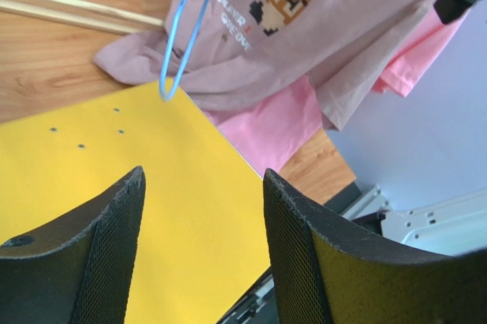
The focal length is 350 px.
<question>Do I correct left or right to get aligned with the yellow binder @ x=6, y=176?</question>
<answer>left</answer>
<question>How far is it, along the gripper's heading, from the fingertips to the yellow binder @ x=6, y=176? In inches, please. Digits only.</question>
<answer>3.7</answer>
